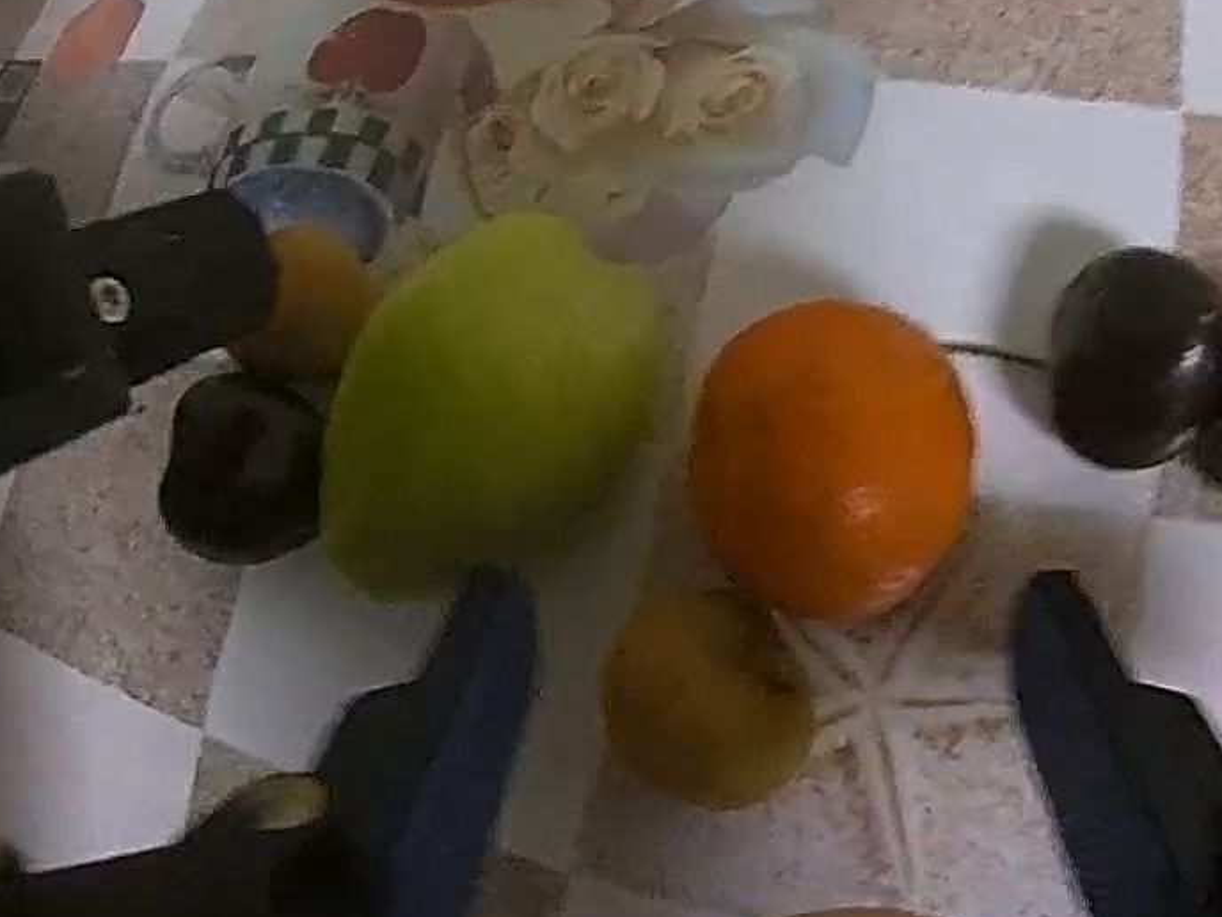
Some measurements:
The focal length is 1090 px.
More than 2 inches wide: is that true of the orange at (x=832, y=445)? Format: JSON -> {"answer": false}
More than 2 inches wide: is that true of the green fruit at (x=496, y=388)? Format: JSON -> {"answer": false}
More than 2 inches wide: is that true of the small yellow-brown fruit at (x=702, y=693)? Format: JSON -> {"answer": false}
